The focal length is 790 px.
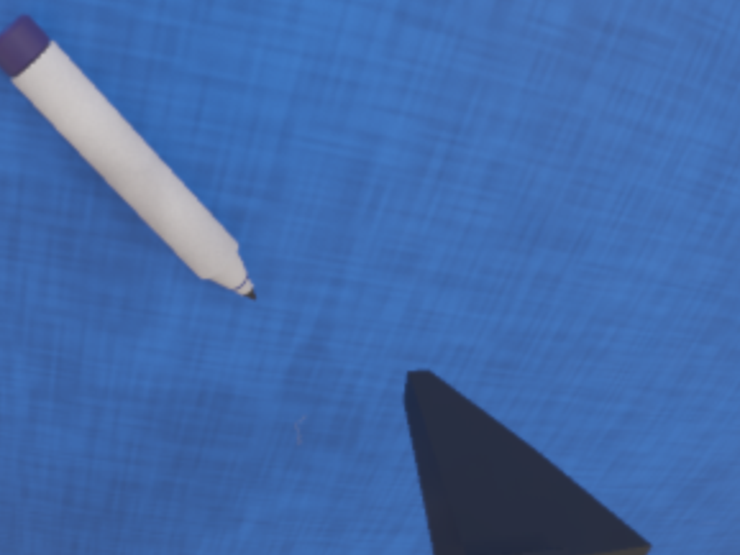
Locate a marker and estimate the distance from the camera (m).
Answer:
[116,152], 0.156 m

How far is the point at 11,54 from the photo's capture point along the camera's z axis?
0.139 meters

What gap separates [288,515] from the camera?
25.2cm

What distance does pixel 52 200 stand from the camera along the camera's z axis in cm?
17.2

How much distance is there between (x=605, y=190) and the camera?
0.196 meters

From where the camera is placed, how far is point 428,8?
0.161 metres

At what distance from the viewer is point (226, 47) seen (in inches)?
6.23

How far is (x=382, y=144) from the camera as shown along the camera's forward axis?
0.584 ft
